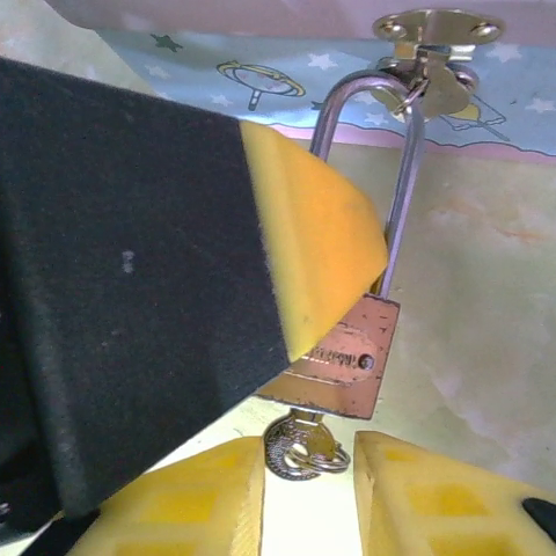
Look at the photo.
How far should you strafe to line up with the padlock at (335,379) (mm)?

5 mm right

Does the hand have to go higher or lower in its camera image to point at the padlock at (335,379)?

up

